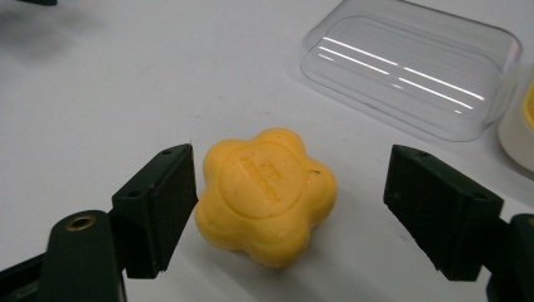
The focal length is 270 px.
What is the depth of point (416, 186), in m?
0.083
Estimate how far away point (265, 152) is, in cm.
12.5
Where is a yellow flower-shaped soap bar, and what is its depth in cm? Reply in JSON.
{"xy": [267, 198], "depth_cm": 11.3}
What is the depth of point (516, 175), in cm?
15.1
